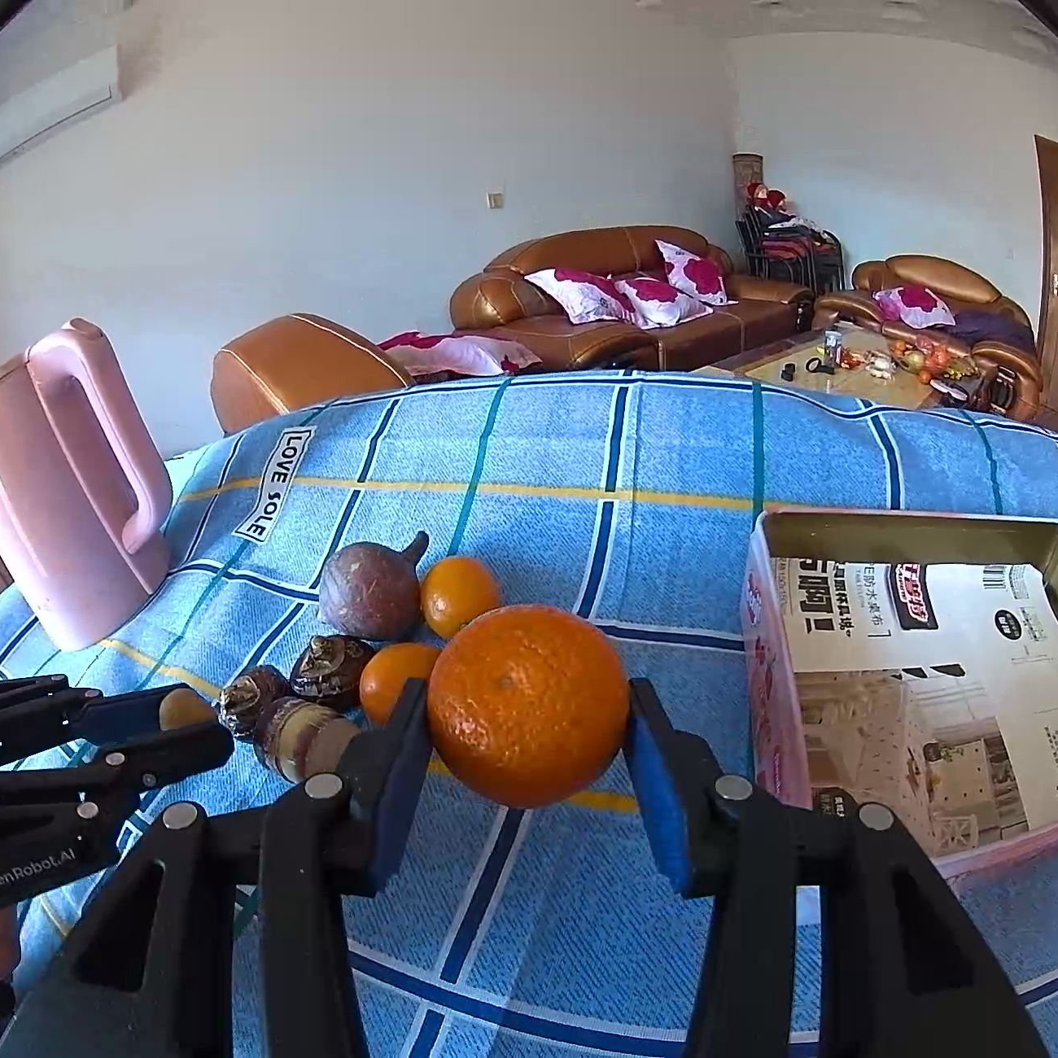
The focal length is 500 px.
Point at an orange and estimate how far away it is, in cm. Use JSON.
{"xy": [528, 706], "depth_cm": 9.4}
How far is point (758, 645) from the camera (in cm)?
16.2
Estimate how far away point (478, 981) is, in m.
0.105
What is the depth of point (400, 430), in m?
0.312
